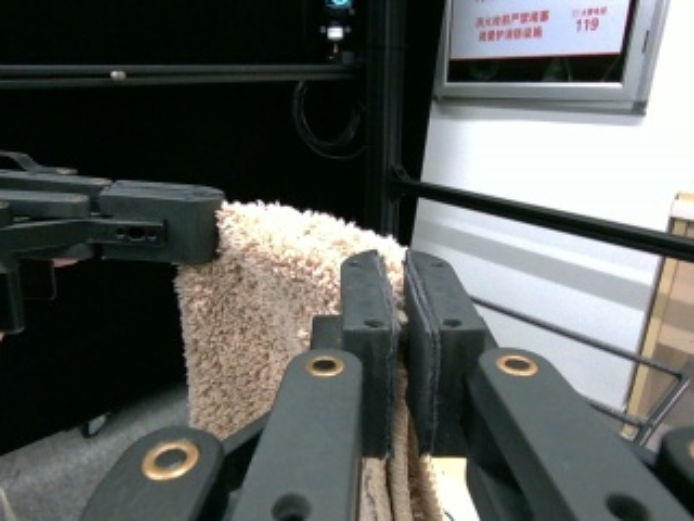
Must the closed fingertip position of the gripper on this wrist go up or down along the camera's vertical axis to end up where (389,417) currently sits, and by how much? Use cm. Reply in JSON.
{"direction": "down", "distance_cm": 2.0}

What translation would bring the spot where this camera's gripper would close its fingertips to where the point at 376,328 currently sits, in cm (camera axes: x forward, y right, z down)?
(-3.5, -0.5, 0.5)

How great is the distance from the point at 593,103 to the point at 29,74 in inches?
48.91

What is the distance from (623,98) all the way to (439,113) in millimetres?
565

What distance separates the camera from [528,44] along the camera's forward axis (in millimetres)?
1245

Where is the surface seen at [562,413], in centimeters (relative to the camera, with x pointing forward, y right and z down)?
(5.9, 2.7, 1.9)

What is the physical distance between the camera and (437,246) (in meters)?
1.707

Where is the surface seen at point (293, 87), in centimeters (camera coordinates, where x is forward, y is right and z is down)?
(134.1, -15.1, -49.1)

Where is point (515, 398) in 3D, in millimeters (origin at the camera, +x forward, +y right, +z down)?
(63, 22, 18)

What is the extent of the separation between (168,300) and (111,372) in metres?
0.262

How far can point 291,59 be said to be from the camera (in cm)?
128.2

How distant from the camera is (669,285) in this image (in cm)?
118.8

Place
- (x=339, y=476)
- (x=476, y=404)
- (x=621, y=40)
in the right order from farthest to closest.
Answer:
1. (x=621, y=40)
2. (x=476, y=404)
3. (x=339, y=476)

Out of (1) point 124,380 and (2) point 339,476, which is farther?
(1) point 124,380

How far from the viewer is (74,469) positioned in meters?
1.327

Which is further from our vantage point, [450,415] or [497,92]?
[497,92]

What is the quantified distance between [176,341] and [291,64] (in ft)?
2.966

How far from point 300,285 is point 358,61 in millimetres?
1324

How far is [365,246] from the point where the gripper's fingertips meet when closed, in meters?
0.023

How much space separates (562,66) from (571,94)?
7.7 centimetres

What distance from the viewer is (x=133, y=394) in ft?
4.777

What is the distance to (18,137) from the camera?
981mm

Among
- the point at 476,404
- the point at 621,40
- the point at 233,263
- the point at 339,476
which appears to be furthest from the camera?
the point at 621,40

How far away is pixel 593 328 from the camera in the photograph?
1343 millimetres

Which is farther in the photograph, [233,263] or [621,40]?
[621,40]

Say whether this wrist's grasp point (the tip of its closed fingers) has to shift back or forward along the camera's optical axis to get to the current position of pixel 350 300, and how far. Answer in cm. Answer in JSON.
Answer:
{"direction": "back", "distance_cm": 2.4}

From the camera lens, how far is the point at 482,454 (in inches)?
2.85
